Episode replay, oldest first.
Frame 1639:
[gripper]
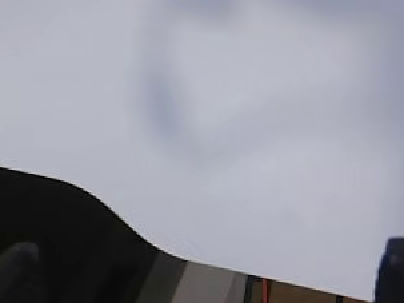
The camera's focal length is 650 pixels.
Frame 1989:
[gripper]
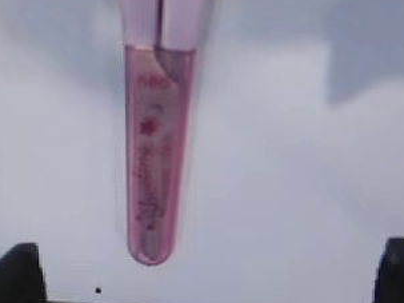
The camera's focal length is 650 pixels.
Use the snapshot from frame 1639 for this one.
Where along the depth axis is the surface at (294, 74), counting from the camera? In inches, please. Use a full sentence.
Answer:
Measured from the camera, the surface at (294, 74) is 10.1 inches away.
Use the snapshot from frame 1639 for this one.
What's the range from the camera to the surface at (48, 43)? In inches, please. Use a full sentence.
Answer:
From where the picture was taken, the surface at (48, 43) is about 10.6 inches away.
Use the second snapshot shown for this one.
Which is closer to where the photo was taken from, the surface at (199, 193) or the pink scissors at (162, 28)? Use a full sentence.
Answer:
Of the surface at (199, 193) and the pink scissors at (162, 28), the shallower in depth is the pink scissors at (162, 28).
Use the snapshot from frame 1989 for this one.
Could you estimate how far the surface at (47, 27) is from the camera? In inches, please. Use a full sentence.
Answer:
The distance between the lens and the surface at (47, 27) is 6.9 inches.
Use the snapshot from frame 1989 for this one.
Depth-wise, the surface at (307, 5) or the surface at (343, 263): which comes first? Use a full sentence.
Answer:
Comparing the surface at (307, 5) and the surface at (343, 263), the smaller distance from the camera belongs to the surface at (307, 5).
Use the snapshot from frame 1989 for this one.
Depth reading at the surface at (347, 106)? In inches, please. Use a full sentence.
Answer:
The scene depth at the surface at (347, 106) is 6.8 inches.
